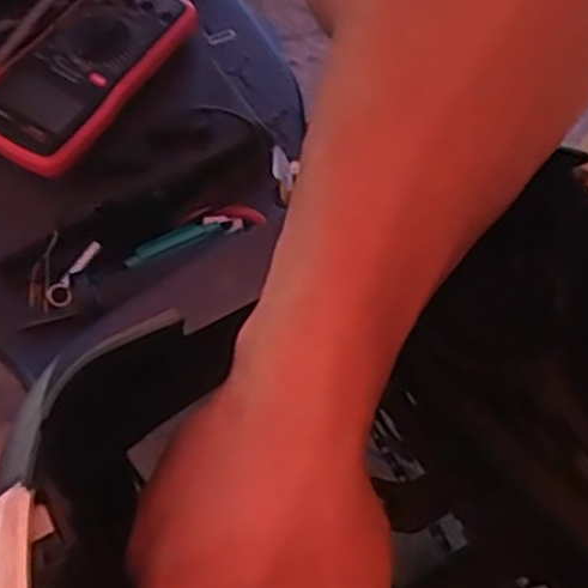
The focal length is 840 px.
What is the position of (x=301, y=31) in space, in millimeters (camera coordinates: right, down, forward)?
(9, -326, 1018)

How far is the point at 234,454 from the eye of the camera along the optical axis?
0.800ft

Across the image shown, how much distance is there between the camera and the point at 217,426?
254 mm

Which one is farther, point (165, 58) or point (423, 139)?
point (165, 58)

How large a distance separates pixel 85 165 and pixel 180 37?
129 millimetres

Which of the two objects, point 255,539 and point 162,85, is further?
point 162,85

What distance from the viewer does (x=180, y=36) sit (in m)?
0.629

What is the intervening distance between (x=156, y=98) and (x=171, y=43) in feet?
0.155

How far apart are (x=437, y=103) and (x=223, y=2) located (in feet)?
1.786

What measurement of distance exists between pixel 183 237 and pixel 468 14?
0.395 meters

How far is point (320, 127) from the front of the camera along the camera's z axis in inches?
9.50

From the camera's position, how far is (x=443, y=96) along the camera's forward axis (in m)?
0.221

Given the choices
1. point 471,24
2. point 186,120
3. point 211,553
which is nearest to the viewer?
point 471,24

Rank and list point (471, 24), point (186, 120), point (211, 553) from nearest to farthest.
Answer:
point (471, 24), point (211, 553), point (186, 120)

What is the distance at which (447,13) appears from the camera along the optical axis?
21.7cm

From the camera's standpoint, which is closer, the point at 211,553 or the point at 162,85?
the point at 211,553

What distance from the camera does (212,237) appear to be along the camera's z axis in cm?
59.2

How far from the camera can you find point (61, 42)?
602 mm

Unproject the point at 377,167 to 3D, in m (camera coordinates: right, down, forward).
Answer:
(0.023, -0.035, 0.227)

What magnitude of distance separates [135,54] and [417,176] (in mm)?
437

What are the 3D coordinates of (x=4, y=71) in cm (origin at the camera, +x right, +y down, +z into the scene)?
(-21.3, -16.4, 60.0)

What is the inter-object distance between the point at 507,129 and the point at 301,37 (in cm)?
83.6

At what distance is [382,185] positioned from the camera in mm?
226
